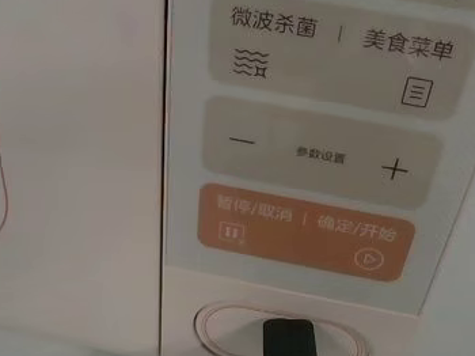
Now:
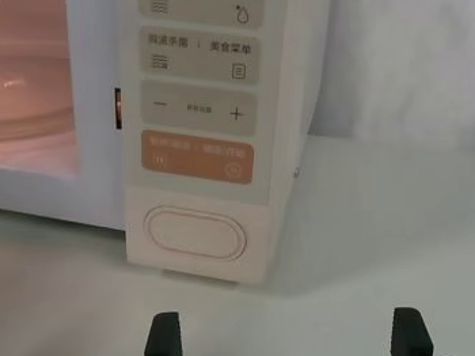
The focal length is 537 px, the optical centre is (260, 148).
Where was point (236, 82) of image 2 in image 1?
[408, 112]
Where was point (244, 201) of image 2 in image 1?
[379, 305]
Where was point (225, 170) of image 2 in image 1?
[354, 258]
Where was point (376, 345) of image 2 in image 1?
out of view
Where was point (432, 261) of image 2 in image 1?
out of view
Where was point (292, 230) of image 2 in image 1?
hidden
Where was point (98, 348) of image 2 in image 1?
out of view
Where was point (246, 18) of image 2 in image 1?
out of view
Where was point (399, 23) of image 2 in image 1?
out of view
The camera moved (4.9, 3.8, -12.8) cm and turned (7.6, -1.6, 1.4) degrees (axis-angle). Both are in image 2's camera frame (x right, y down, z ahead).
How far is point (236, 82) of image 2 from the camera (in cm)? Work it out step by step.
Same point in image 1: (408, 112)
Lens distortion: small
Corrected for the turn = (408, 112) rotated by (-7.6, 1.6, -1.4) degrees = (424, 180)
Parallax in x = 424 - 236 = 188 px
Pixels from centre = 424 - 260 = 164 px
Depth = (focal length × move right - pixels from centre × move ahead) / parallax = (537 × 4.9 - 164 × (-12.8)) / 188 = (2631.3 - (-2099.2)) / 188 = 4730.5 / 188 = 25.2 cm
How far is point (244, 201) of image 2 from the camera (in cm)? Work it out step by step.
Same point in image 1: (379, 305)
Lens distortion: small
Corrected for the turn = (379, 305) rotated by (-7.6, 1.6, -1.4) degrees = (406, 384)
Parallax in y = 384 - 201 = 183 px
Pixels from centre = 384 - 148 = 236 px
Depth = (focal length × move down - pixels from centre × move ahead) / parallax = (537 × 3.8 - 236 × (-12.8)) / 183 = (2040.6 - (-3020.8)) / 183 = 5061.4 / 183 = 27.7 cm
